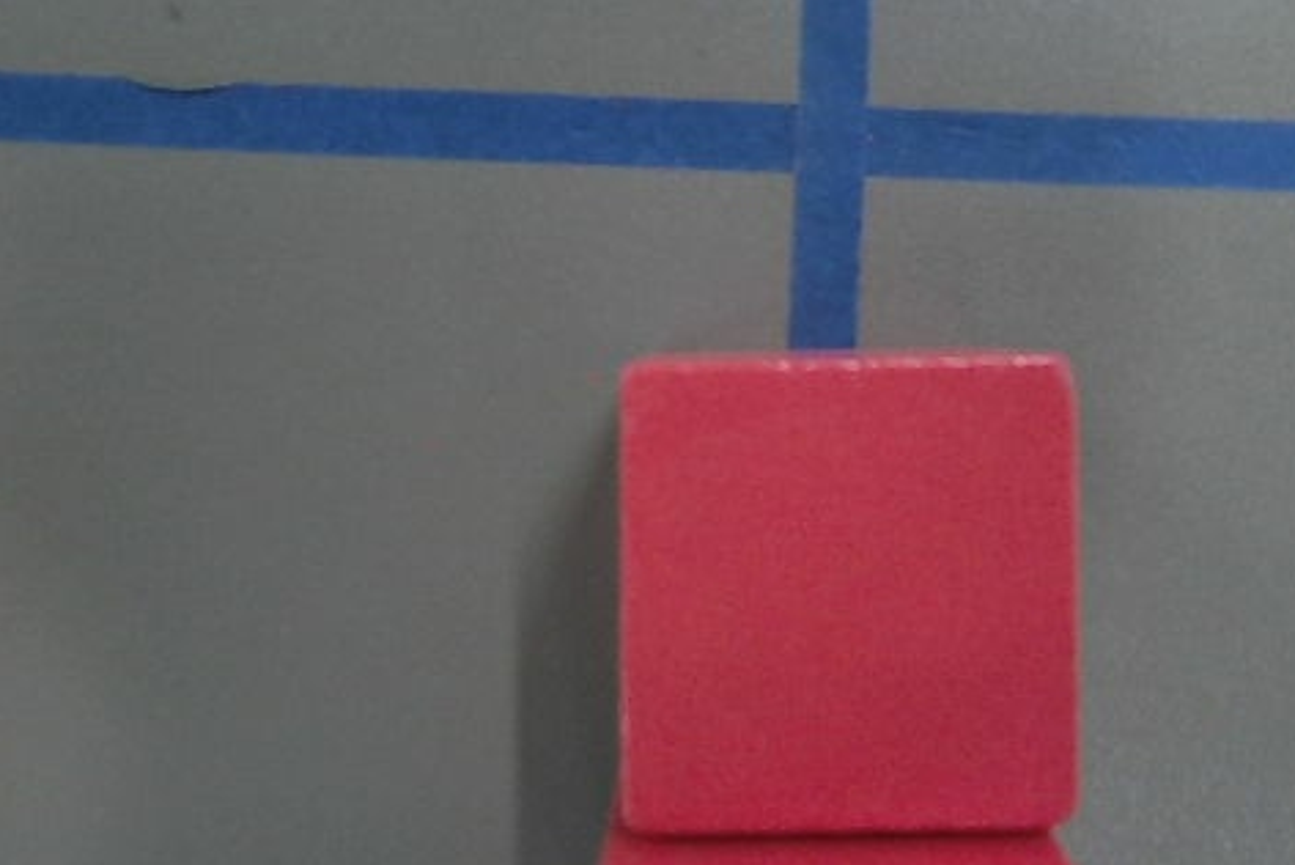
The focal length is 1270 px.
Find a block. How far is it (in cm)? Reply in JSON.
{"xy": [849, 525], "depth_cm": 13.6}
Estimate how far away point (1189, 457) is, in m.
0.183
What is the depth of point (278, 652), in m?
0.187
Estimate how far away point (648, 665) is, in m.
0.137
